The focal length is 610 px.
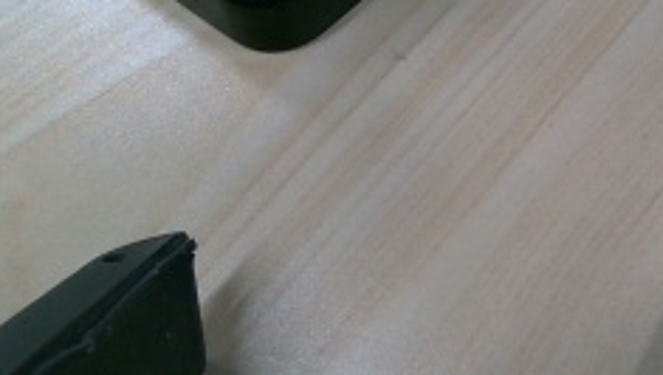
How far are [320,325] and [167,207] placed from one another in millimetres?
36

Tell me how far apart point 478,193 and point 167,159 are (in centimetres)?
5.8

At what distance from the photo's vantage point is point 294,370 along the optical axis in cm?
9.7

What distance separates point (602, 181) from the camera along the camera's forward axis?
105 millimetres

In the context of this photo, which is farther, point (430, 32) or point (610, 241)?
point (430, 32)

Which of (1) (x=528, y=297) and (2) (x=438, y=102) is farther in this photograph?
(2) (x=438, y=102)

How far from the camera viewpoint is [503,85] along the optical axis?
0.387 ft

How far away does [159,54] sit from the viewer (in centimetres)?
13.3

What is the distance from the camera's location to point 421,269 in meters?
0.102

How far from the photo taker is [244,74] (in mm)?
128

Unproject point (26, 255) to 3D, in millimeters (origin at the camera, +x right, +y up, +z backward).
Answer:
(-52, -12, -115)

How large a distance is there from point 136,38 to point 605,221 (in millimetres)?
101

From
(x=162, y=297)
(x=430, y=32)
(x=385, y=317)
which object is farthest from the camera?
(x=430, y=32)

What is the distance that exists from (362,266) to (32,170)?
6.5cm

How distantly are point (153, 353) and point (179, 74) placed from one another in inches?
2.72

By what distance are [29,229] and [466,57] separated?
8.7cm

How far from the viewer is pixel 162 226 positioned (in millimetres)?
114

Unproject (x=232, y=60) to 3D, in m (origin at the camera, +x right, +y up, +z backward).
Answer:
(-0.019, 0.026, -0.130)

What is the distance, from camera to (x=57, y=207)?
119mm

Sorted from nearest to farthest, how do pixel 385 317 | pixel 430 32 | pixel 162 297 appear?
pixel 162 297 → pixel 385 317 → pixel 430 32

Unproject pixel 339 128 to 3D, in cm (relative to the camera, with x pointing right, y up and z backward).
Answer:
(0.2, 1.1, -11.8)

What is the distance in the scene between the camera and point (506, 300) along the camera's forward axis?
97mm
